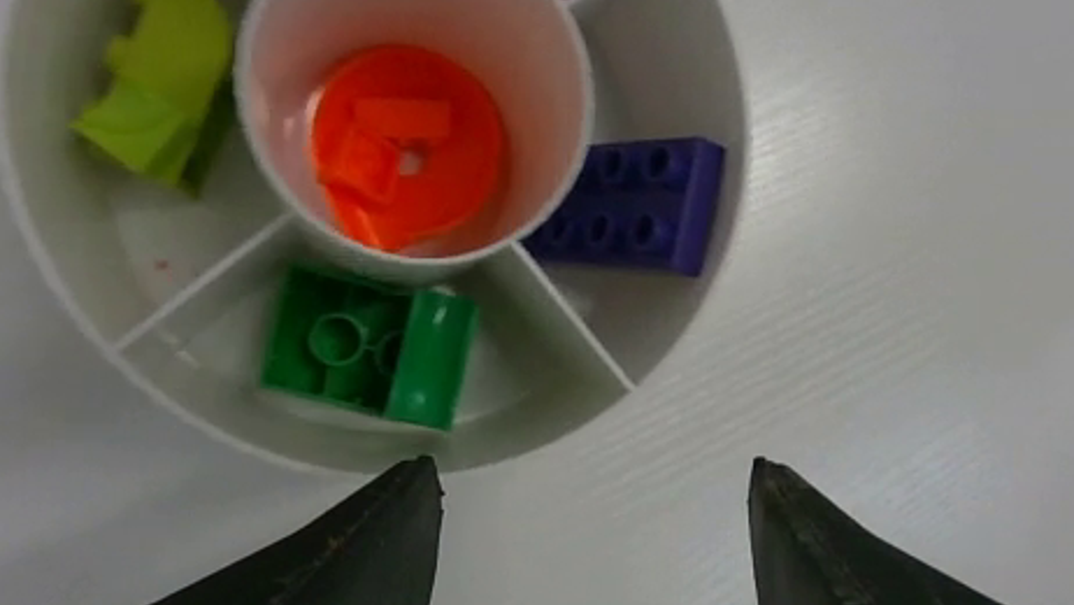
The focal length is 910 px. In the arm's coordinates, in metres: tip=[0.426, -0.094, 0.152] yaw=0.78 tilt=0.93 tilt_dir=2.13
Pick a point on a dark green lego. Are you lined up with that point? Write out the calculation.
Dark green lego: at (361, 345)
Spot straight below the gripper: (535, 463)
Error right in the picture: about -0.036 m
Error up in the picture: about 0.027 m
Picture right, in the arm's axes = (cos(yaw), sin(yaw)) = (cos(0.78), sin(0.78)) = (0.711, 0.703)
Picture up, in the arm's axes = (-sin(yaw), cos(yaw)) = (-0.703, 0.711)
Move = error right * picture right + error up * picture up = -0.036 * (0.711, 0.703) + 0.027 * (-0.703, 0.711) = (-0.045, -0.006) m
Target = tip + move = (0.426, -0.094) + (-0.045, -0.006) = (0.381, -0.100) m
Length of the move = sqrt((-0.045)^2 + (-0.006)^2) = 0.045 m
Lined up (within 0.02 m)? 0.045 >= 0.02, so no
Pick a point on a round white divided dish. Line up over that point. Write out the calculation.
Round white divided dish: at (538, 368)
Spot straight below the gripper: (535, 463)
Error right in the picture: about 0.006 m
Error up in the picture: about 0.021 m
Picture right, in the arm's axes = (cos(yaw), sin(yaw)) = (cos(0.78), sin(0.78)) = (0.711, 0.703)
Picture up, in the arm's axes = (-sin(yaw), cos(yaw)) = (-0.703, 0.711)
Move = error right * picture right + error up * picture up = 0.006 * (0.711, 0.703) + 0.021 * (-0.703, 0.711) = (-0.010, 0.019) m
Target = tip + move = (0.426, -0.094) + (-0.010, 0.019) = (0.416, -0.075) m
Length of the move = sqrt((-0.010)^2 + 0.019^2) = 0.021 m
Lined up before moving (within 0.02 m)? 0.021 >= 0.02, so no
